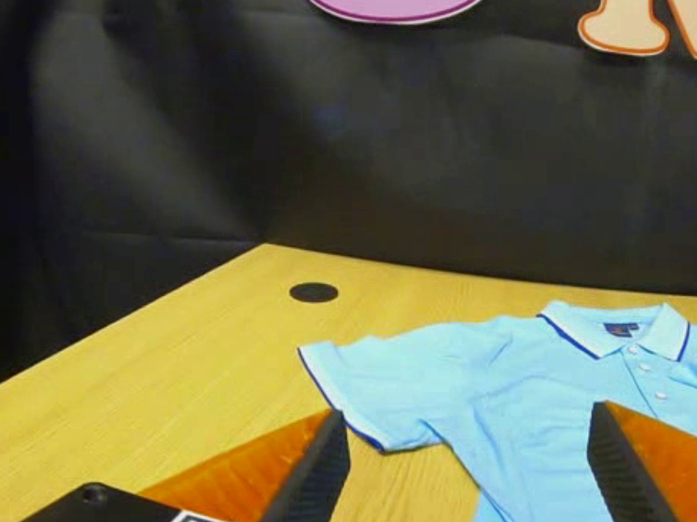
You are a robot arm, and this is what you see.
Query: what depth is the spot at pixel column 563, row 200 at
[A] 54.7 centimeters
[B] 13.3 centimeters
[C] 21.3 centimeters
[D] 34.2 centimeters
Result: A
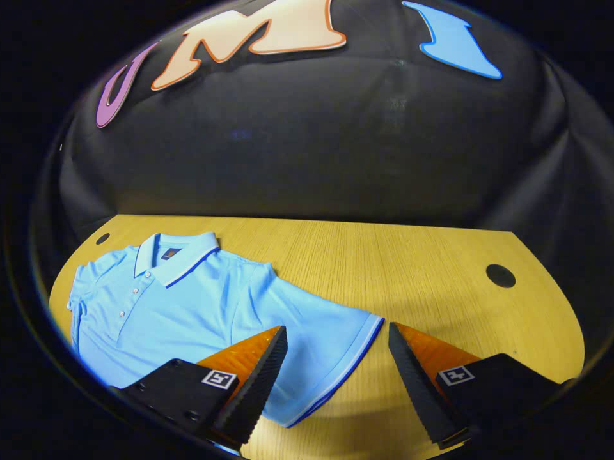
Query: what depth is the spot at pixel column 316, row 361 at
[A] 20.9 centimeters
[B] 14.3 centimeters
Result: B
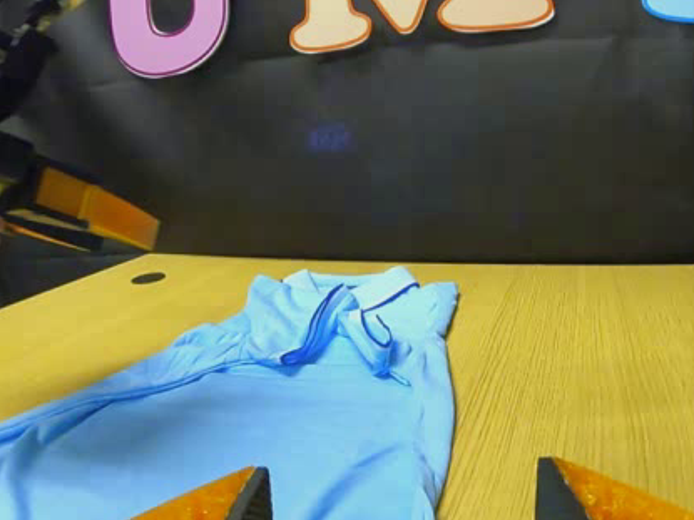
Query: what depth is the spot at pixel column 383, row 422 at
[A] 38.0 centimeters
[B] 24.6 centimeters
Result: A
